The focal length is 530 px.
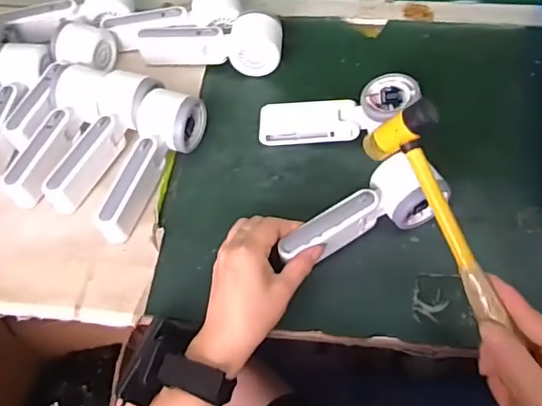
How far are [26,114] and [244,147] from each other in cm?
23.1

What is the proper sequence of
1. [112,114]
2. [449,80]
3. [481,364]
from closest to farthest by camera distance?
[481,364]
[112,114]
[449,80]

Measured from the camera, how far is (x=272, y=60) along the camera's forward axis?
0.600 metres

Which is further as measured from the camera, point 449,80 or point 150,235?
point 449,80

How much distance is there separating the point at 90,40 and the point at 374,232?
15.04 inches

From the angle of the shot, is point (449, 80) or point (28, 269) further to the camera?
point (449, 80)

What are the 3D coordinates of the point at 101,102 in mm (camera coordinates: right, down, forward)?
(-180, -107, 566)

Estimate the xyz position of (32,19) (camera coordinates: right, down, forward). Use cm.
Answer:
(-28.7, -22.1, 64.2)

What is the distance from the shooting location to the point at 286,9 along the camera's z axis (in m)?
0.681

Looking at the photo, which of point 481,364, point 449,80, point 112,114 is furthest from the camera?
point 449,80

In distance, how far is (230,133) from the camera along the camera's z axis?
0.580 m

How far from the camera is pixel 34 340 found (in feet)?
3.117

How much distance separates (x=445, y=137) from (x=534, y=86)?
0.411ft

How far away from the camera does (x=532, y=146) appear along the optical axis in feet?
1.829

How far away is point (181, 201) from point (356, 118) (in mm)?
199

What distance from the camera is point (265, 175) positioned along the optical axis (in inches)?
21.73

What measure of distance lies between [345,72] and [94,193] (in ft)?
1.036

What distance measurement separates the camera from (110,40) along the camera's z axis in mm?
624

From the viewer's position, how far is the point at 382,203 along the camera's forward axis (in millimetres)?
495

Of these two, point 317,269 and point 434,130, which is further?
point 434,130

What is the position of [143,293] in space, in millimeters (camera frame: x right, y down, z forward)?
(-116, 83, 487)

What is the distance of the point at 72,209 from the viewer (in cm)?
52.8

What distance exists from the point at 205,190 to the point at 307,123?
13.0cm
